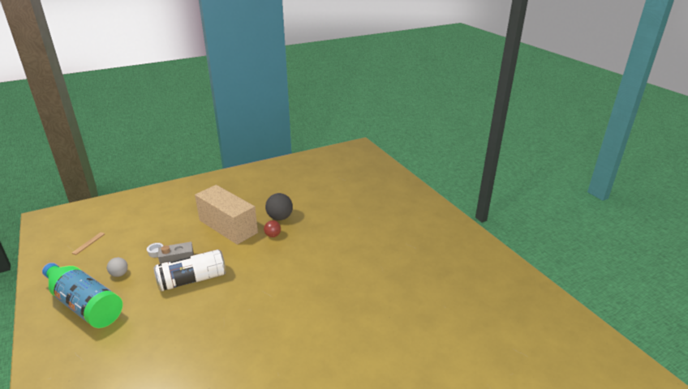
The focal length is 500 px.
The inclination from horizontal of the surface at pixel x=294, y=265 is 0 degrees.
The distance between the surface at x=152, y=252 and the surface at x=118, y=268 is 8.5 cm.
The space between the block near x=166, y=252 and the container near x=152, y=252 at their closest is 1.0 cm.
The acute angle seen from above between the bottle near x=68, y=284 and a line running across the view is 36 degrees.
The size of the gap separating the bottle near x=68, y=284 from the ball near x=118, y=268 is 4.0 cm.
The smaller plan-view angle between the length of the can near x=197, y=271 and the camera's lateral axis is 24 degrees.
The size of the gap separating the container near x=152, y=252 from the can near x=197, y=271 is 8.1 cm.
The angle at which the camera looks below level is 32 degrees.
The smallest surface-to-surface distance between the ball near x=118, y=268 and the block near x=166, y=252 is 6.3 cm.
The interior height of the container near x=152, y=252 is 1.1 cm.
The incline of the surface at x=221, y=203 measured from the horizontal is 1 degree.
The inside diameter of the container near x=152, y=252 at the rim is 2.7 cm.
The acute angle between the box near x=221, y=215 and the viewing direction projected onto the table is 49 degrees.
